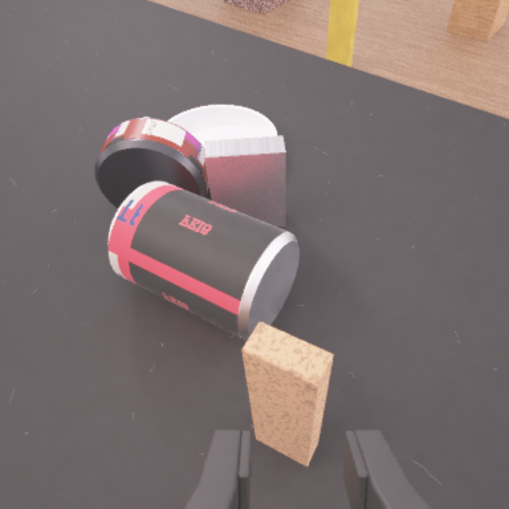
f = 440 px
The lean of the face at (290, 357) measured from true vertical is 90°.
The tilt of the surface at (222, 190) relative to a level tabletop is 90°.
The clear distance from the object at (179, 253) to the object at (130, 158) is 0.4 centimetres.
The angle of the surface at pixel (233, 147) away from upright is 89°.
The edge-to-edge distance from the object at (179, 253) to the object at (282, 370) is 4.1 centimetres.
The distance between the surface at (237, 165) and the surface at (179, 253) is 8.7 centimetres.
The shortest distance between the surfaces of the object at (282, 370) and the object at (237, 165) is 15.6 centimetres.
